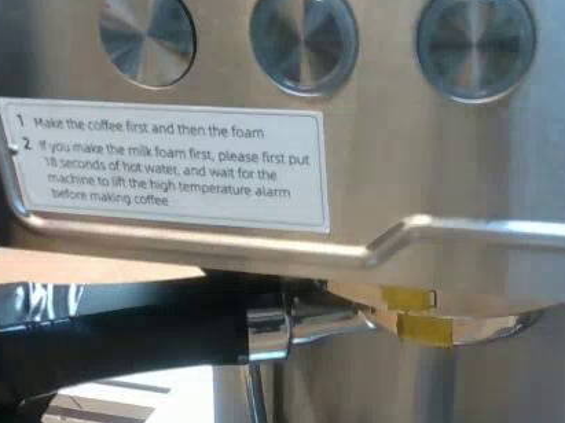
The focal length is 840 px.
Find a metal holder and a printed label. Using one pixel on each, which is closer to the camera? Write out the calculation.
Metal holder: at (421, 323), depth ~ 21.2 cm
Printed label: at (167, 164), depth ~ 17.1 cm
Depths: 17.1 < 21.2
Closer to the camera: printed label
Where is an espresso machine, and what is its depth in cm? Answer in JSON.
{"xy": [531, 397], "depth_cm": 30.6}
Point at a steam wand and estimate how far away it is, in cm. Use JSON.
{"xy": [259, 412], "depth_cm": 33.5}
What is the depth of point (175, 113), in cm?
16.5
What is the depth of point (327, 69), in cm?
15.2
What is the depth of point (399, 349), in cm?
31.2
